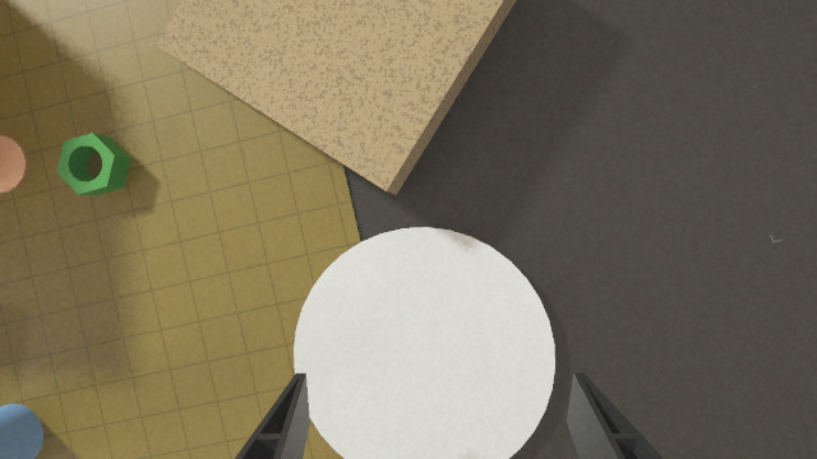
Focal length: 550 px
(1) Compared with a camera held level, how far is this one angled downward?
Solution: 84 deg.
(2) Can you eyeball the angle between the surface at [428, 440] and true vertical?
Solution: 90 deg.
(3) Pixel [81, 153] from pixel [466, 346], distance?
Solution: 0.15 metres.
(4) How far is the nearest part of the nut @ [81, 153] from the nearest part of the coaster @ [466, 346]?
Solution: 0.08 metres.
